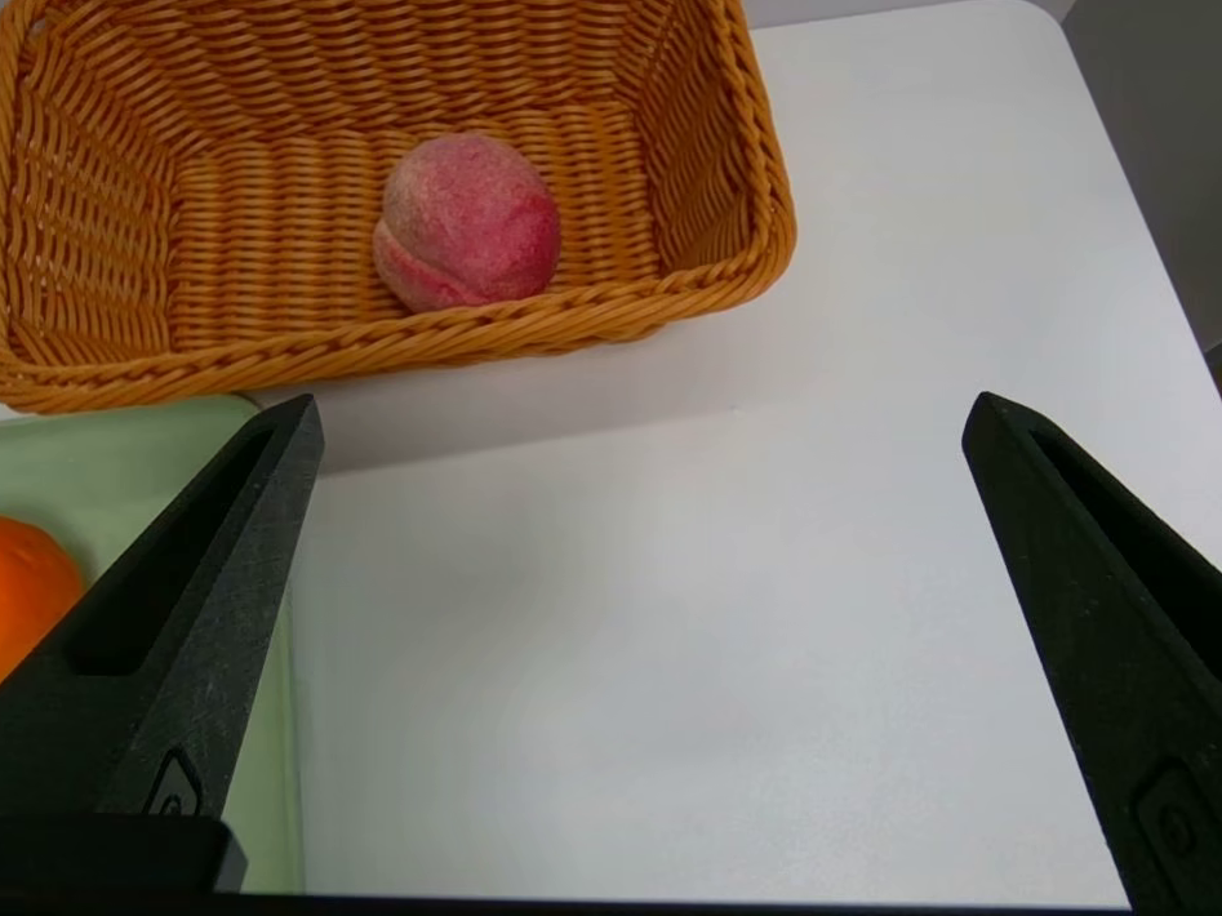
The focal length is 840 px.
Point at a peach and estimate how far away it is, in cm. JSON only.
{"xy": [470, 219], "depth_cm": 30.5}
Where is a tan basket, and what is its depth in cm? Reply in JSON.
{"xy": [124, 181], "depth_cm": 37.0}
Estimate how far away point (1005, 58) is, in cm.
42.8
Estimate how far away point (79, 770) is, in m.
0.062
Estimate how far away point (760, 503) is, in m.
0.353
